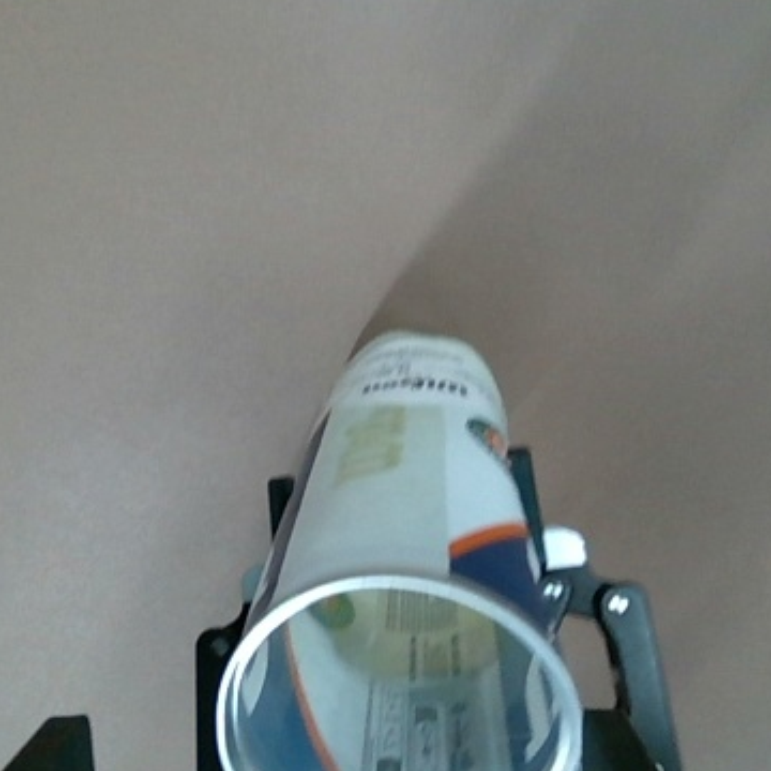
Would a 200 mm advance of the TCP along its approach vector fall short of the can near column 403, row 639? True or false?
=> False.
